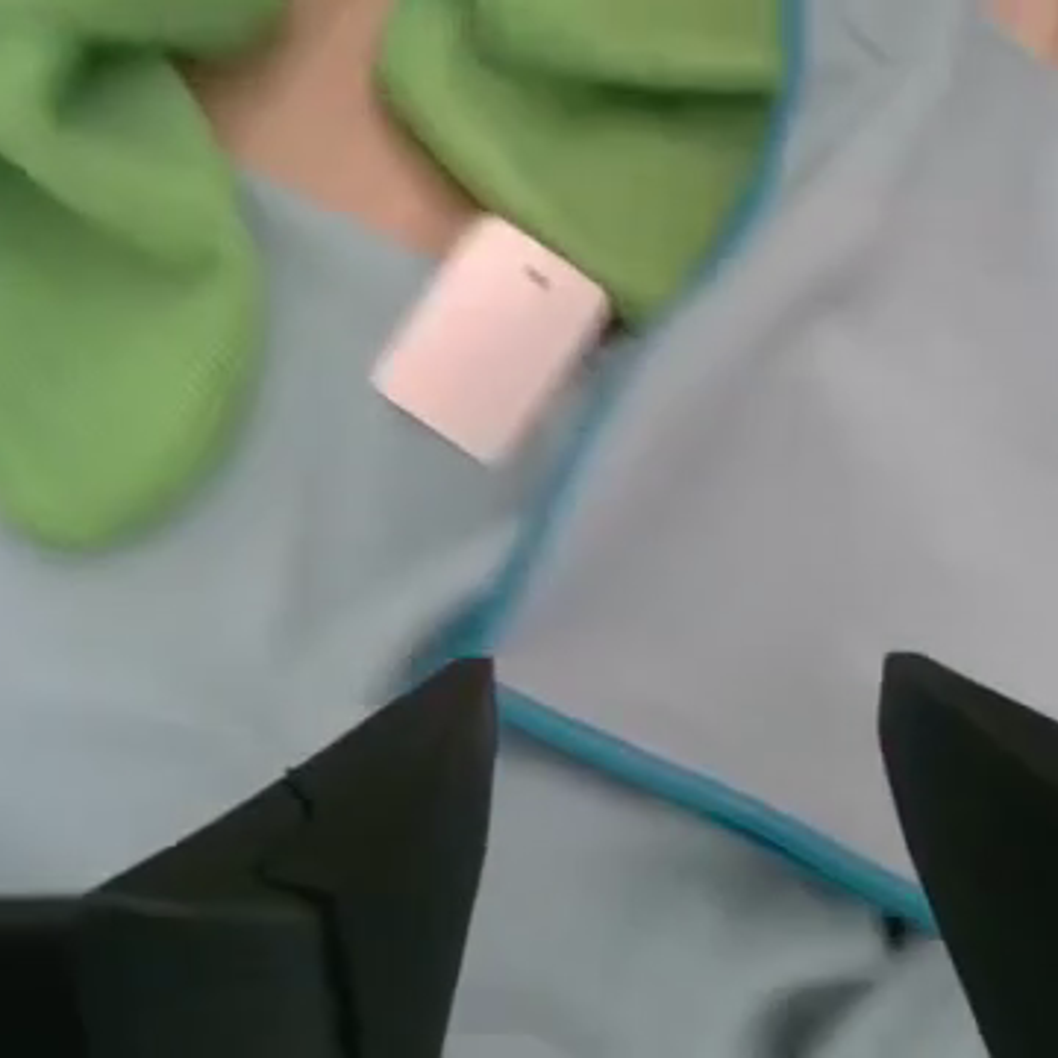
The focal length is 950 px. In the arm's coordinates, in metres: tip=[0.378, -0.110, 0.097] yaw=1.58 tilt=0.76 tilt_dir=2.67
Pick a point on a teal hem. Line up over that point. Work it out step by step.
Teal hem: at (686, 792)
Where the gripper would land: (463, 766)
Error right in the image: about 0.044 m
Error up in the image: about -0.004 m
Image right, in the arm's axes = (cos(yaw), sin(yaw)) = (cos(1.58), sin(1.58)) = (-0.009, 1.000)
Image up, in the arm's axes = (-sin(yaw), cos(yaw)) = (-1.000, -0.009)
Move = error right * image right + error up * image up = 0.044 * (-0.009, 1.000) + (-0.004) * (-1.000, -0.009) = (0.004, 0.044) m
Goal = tip + move = (0.378, -0.110) + (0.004, 0.044) = (0.382, -0.066) m
Distance to move = sqrt(0.004^2 + 0.044^2) = 0.044 m
Already lined up (within 0.02 m)? 0.044 >= 0.02, so no
